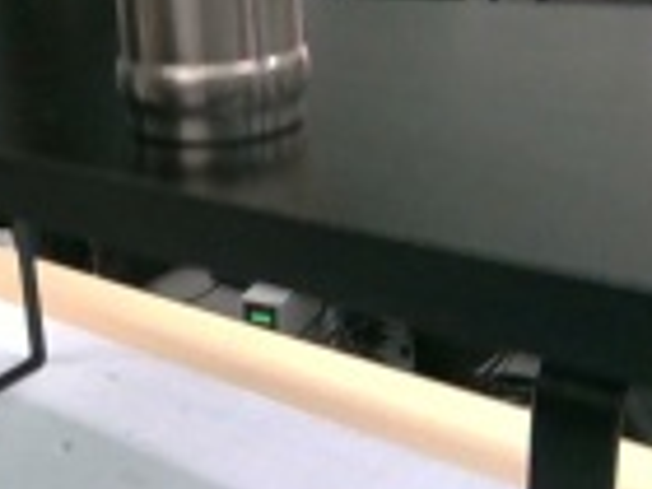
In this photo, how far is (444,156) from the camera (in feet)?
0.651

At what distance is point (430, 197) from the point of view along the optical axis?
177 millimetres

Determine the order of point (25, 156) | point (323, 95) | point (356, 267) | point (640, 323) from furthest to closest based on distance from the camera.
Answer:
1. point (323, 95)
2. point (25, 156)
3. point (356, 267)
4. point (640, 323)

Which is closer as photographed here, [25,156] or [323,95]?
[25,156]

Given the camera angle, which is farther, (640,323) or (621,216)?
(621,216)

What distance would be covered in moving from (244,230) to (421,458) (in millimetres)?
329

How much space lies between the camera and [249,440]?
0.496 metres

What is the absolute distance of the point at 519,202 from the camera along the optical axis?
0.573 feet

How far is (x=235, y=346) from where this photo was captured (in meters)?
0.601

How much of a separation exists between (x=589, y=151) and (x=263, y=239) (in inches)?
2.54

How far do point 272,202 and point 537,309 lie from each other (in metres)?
0.048

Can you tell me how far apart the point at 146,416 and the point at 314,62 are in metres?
0.287

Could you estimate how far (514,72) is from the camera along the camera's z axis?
258 millimetres

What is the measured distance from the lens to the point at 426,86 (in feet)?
0.812

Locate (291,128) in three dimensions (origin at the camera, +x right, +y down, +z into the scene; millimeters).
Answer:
(-8, -25, 219)

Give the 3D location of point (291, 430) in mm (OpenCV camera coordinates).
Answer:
(-19, 89, 505)

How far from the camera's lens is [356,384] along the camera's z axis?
56.3cm

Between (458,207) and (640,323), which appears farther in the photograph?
(458,207)

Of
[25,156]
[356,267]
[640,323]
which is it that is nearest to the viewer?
[640,323]

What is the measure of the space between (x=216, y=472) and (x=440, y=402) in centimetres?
13.4

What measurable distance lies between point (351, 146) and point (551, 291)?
2.55 inches

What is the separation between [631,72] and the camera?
0.831 feet

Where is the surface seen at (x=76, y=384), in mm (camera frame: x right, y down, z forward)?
(-135, 76, 542)
